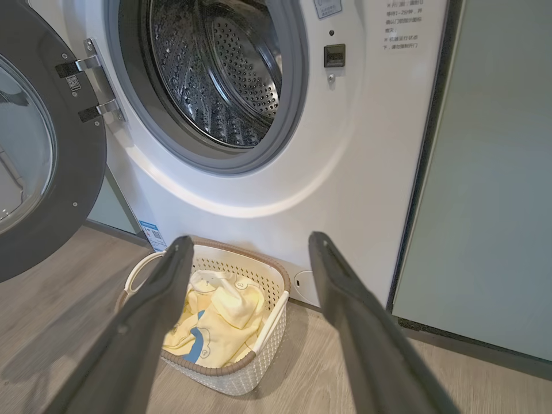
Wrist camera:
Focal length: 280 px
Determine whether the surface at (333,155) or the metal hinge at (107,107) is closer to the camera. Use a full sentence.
Of the metal hinge at (107,107) and the surface at (333,155), the one nearer the lens is the surface at (333,155).
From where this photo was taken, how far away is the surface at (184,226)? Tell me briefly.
The surface at (184,226) is at a depth of 0.603 metres.
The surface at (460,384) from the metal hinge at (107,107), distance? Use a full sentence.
The estimated distance from the metal hinge at (107,107) to the surface at (460,384) is 0.759 metres.
